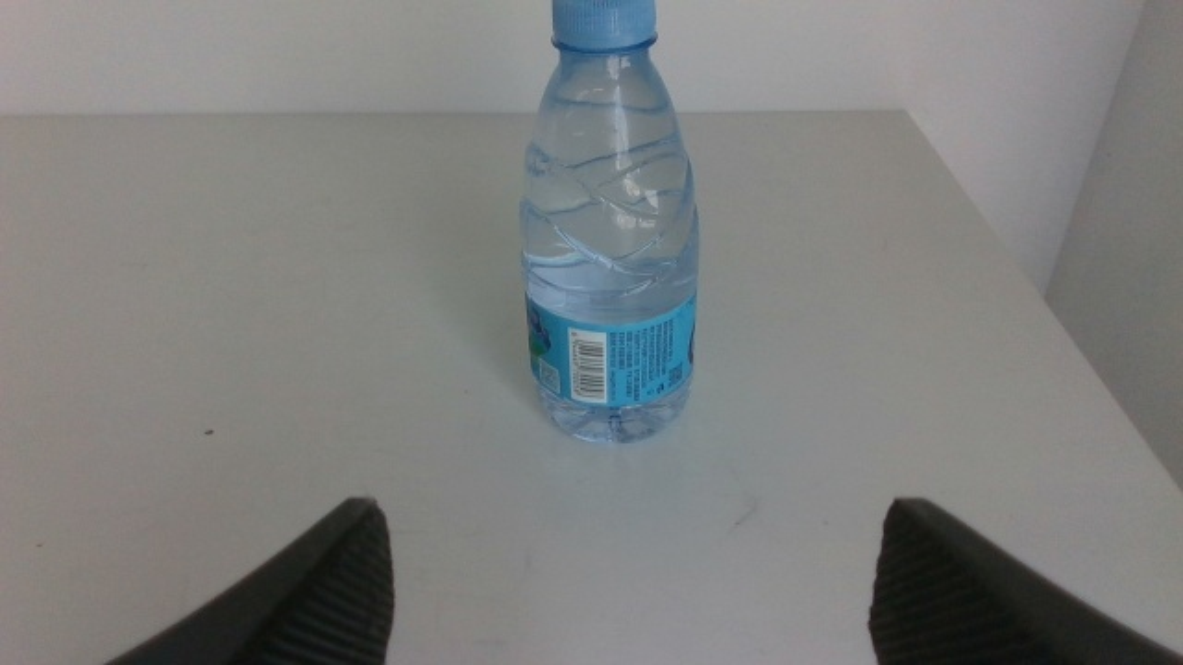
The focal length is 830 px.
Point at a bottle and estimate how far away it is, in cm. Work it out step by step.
Pixel: (610, 213)
Opposite edges: (522, 220), (697, 220)
Size in pixels = 697 - 522 = 175 px
Real size ≈ 6.2 cm
Distance = focal length * real size / size in pixels = 830 * 6.2 / 175 = 29.4 cm
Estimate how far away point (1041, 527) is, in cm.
29.1
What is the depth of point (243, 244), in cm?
46.7
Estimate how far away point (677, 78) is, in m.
0.603
